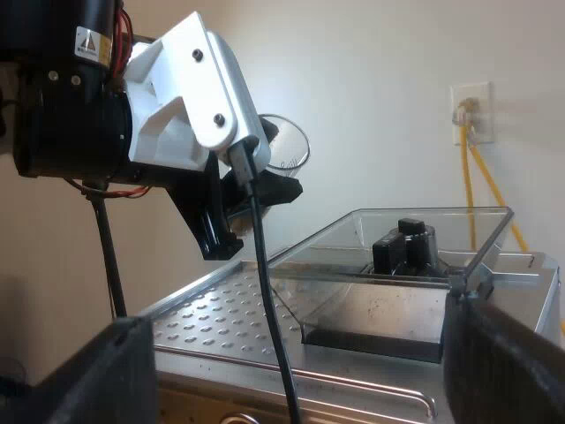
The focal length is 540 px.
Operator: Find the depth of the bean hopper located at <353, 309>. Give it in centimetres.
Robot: 33.0 cm
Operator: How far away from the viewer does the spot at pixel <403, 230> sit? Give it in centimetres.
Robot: 39.8 cm
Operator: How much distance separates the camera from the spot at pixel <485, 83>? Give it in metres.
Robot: 1.057 m
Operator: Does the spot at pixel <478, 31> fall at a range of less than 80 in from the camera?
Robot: yes
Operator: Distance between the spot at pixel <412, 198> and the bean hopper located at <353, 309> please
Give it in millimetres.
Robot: 879 mm
